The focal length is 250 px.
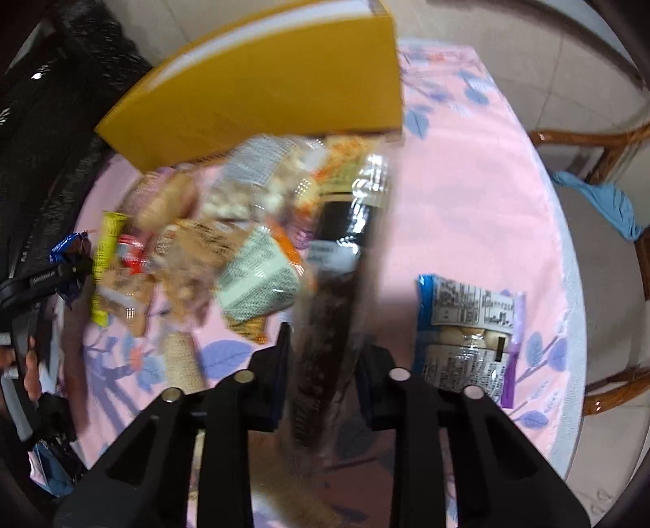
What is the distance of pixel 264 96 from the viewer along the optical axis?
0.513 feet

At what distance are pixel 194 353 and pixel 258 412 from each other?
4.78 inches

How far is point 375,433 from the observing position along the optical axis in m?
0.120

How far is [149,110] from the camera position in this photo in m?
0.158

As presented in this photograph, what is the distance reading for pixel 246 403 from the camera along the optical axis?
0.068 meters

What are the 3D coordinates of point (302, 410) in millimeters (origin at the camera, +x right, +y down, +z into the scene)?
(-9, 62, 93)

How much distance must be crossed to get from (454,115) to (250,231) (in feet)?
0.739

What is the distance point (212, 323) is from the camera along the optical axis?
6.76 inches

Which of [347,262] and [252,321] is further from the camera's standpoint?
[252,321]

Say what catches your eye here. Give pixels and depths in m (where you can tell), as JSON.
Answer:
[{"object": "yellow box", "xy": [264, 89], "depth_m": 0.150}, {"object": "blue cloth", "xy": [597, 203]}, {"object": "black bag", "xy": [48, 142]}]

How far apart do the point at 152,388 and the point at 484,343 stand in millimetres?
250

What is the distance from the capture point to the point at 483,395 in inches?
2.42

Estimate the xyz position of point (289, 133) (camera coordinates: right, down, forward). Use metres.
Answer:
(-0.029, -0.115, 0.195)

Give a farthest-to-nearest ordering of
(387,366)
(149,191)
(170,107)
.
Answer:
(149,191), (170,107), (387,366)

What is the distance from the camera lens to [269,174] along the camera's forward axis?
0.148 m

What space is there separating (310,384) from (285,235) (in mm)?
99

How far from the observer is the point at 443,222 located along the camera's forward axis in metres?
0.159

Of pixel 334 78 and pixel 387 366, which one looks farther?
pixel 334 78
